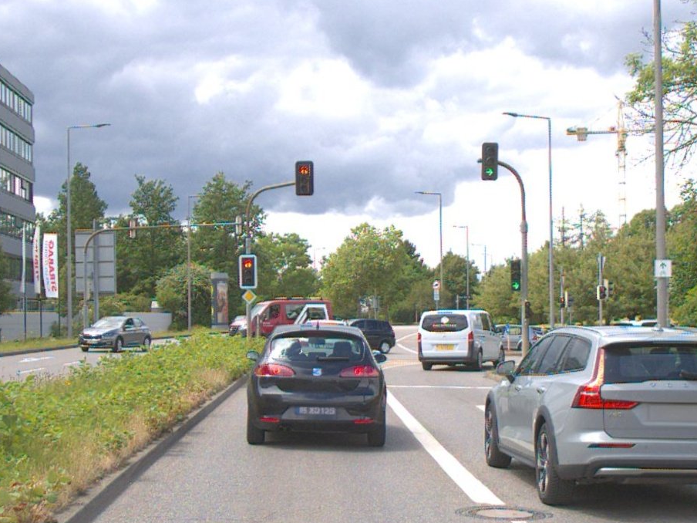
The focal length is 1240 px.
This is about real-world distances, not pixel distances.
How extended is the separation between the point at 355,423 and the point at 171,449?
219 centimetres

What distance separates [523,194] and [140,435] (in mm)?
22909

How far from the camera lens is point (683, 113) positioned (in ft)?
99.4

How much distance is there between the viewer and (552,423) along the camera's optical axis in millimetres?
10522

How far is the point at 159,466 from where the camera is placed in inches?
502

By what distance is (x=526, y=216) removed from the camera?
34.8 metres

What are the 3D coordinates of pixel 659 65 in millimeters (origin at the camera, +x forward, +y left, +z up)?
(27232, -6718, 4029)

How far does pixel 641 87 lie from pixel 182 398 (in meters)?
14.5

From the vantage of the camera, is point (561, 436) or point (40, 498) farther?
point (561, 436)

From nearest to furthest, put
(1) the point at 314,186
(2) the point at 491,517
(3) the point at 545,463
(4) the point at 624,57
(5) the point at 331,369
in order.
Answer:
(2) the point at 491,517 < (3) the point at 545,463 < (5) the point at 331,369 < (4) the point at 624,57 < (1) the point at 314,186

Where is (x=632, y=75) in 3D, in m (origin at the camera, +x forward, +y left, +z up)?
(27.65, -6.23, 3.88)

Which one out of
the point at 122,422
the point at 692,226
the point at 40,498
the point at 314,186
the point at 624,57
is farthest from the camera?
the point at 314,186

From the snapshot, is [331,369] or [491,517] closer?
[491,517]

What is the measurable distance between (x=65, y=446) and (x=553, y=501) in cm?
426

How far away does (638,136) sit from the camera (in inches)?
1176

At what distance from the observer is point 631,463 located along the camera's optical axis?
9387 millimetres

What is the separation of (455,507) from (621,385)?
174cm

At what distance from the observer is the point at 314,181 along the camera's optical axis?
43.6 metres

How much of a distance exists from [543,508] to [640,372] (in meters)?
1.33

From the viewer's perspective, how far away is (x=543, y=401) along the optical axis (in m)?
11.0

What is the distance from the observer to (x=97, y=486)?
401 inches

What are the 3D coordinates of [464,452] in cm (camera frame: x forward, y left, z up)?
(1481, -138, -218)

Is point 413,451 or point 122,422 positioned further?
point 413,451
